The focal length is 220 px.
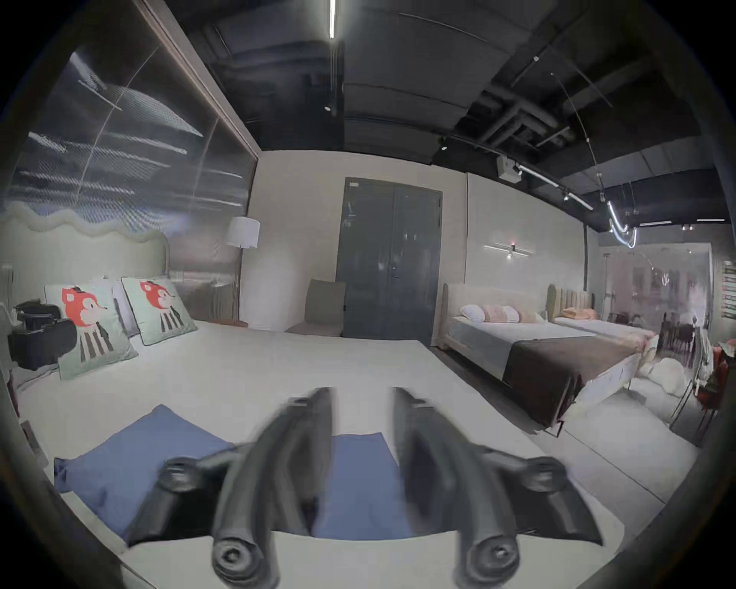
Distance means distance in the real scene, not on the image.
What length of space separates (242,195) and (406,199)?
2.307 meters

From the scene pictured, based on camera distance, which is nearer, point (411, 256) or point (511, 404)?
point (511, 404)

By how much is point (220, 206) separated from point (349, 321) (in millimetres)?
2206

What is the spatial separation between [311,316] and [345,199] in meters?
1.739

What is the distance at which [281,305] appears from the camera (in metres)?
2.790

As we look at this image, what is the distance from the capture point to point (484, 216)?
3020mm

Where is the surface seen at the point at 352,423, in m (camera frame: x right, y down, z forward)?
(-0.041, 0.339, 0.513)

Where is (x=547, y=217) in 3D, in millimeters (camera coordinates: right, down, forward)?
(3578, -1562, 3177)

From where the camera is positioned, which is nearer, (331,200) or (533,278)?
(331,200)

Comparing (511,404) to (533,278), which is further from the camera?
(533,278)

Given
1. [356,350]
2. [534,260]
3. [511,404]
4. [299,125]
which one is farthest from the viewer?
[534,260]

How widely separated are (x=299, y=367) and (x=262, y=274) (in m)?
2.287

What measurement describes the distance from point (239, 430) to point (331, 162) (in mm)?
3258

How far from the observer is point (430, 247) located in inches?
118.12

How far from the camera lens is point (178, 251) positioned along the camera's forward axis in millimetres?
1422

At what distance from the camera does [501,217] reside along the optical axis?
10.022 feet

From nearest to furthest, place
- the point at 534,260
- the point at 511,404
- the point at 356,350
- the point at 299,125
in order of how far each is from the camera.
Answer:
the point at 356,350, the point at 511,404, the point at 299,125, the point at 534,260

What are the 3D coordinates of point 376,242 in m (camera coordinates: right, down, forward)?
(0.117, -0.731, 2.910)

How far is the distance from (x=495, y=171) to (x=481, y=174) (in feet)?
1.238

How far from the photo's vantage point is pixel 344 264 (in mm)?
2880

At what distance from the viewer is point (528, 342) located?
148.1cm

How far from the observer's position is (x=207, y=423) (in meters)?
0.386

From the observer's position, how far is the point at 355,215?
284.8 centimetres
